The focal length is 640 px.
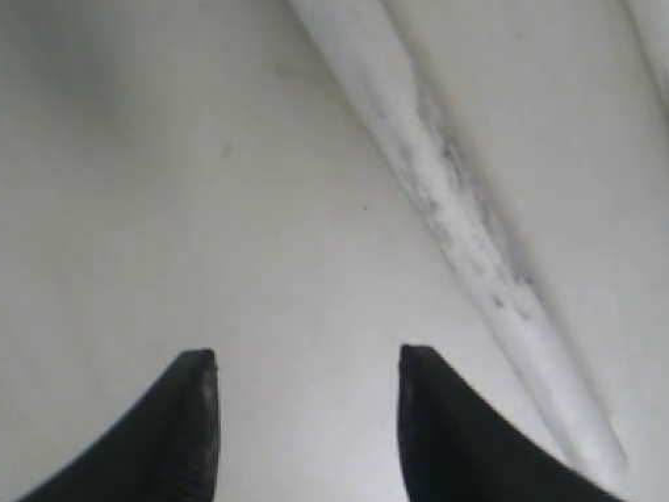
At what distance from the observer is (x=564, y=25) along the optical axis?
0.12m

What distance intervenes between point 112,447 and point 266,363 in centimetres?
7.5

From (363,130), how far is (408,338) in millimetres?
54

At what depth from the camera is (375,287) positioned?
5.85 inches

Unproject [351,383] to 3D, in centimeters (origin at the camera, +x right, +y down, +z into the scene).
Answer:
(0.4, 3.3, 16.3)

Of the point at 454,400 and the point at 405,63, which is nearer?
the point at 454,400

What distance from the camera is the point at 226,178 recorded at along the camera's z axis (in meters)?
0.13

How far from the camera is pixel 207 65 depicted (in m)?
0.12

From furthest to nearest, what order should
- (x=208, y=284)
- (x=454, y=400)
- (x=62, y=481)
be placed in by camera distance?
(x=208, y=284)
(x=454, y=400)
(x=62, y=481)

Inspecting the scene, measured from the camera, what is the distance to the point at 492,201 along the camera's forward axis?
0.14 meters

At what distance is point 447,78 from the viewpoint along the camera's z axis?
12.5 cm

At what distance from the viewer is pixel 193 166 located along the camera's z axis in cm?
12.9

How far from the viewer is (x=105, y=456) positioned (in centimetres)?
8.1

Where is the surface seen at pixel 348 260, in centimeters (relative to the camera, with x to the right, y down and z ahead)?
(0.3, 0.2, 14.4)

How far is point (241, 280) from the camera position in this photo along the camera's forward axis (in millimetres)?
144

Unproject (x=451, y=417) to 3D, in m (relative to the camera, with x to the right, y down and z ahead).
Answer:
(0.016, 0.023, 0.092)

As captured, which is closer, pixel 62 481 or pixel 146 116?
pixel 62 481

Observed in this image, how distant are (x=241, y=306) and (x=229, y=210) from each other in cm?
2.5

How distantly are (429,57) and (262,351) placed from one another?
78mm

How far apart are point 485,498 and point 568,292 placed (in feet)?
0.30

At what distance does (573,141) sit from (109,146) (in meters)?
0.09

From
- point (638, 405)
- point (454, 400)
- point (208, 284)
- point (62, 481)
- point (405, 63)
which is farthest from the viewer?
point (638, 405)
